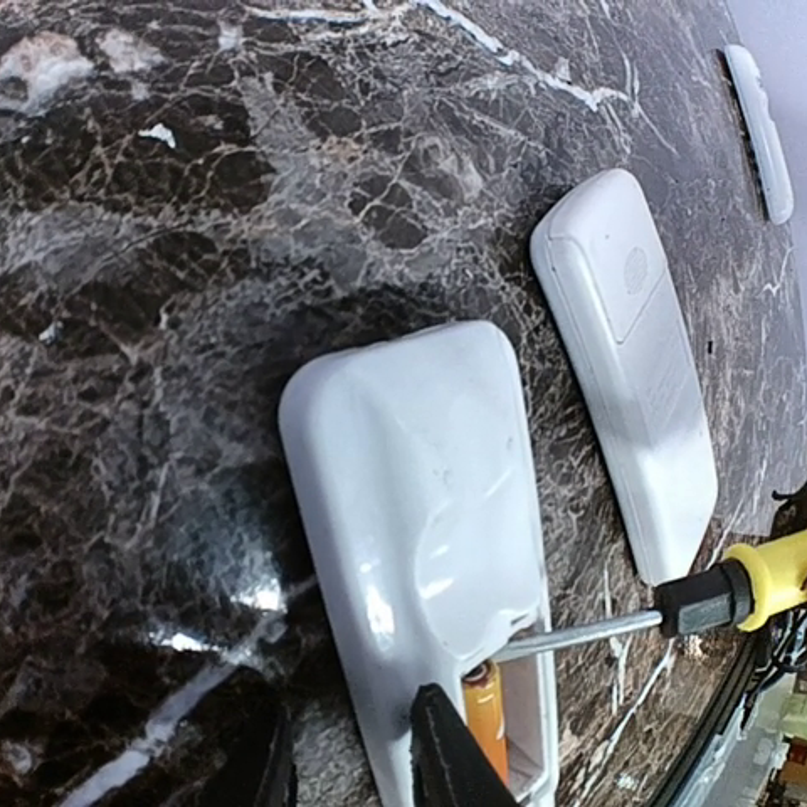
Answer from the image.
How much lateral travel brings the tool tip in line with the screwdriver @ [760, 580]? Right by 8.2 cm
What left-right shift would put the TCP in line with the orange battery @ [483, 690]? Right by 2.4 cm
If we only count the gripper's forward direction, how far is the orange battery @ [483, 690] from the fingertips? About 0.5 cm
